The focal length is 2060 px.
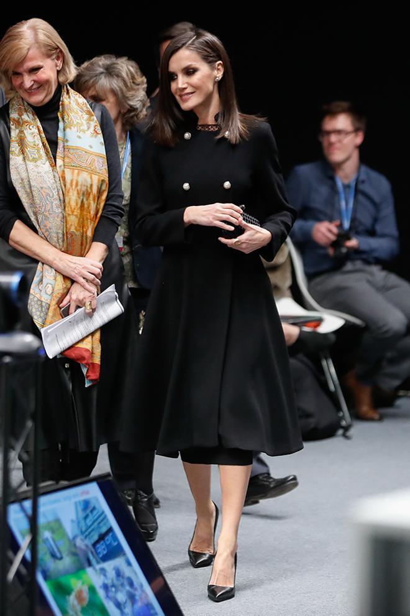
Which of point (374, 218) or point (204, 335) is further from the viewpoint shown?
point (374, 218)

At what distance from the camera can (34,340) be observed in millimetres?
2805

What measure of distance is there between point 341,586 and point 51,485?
5.69 ft

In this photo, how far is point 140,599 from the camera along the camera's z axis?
4.18m

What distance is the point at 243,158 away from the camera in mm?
5461

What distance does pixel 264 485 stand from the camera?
22.9 ft

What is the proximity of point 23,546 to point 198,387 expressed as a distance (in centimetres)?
248

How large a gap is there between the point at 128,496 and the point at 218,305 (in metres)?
1.78

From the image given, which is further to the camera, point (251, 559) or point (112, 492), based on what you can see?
point (251, 559)

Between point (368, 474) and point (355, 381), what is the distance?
261 cm

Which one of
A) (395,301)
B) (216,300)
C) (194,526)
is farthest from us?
(395,301)

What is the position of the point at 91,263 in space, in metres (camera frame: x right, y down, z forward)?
(-0.33, -0.13, 6.04)

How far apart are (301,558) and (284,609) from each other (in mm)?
875

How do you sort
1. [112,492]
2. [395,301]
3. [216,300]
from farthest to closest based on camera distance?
[395,301], [216,300], [112,492]

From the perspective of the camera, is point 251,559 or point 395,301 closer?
point 251,559

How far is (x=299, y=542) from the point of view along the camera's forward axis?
251 inches

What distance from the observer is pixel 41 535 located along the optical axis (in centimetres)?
386

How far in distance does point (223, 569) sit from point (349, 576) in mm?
472

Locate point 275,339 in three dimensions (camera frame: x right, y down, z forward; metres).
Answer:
(0.19, 0.08, 5.57)

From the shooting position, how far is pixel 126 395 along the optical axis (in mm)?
6066

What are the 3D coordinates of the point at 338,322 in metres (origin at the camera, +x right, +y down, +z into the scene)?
(0.66, 0.07, 10.23)

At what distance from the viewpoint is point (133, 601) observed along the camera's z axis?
4.14 metres

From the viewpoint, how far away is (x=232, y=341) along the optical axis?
17.9 ft
